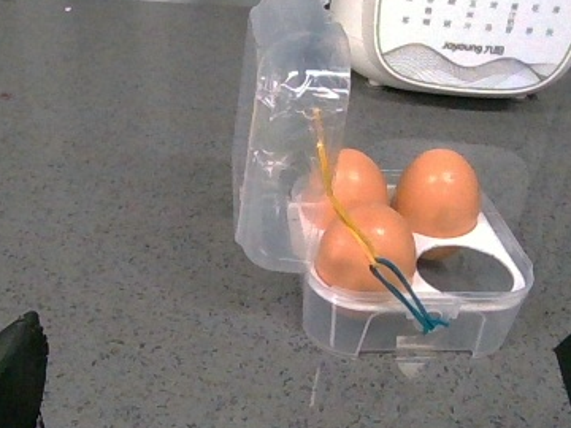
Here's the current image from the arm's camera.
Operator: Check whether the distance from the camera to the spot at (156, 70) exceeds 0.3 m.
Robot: Yep.
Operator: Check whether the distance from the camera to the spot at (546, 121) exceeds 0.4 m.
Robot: Yep.
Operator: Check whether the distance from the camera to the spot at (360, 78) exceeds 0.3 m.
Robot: Yep.
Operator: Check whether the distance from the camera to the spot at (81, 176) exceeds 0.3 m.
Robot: Yep.
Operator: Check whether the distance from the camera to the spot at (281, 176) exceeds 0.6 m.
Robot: Nope.
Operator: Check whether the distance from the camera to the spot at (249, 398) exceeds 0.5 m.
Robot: Nope.
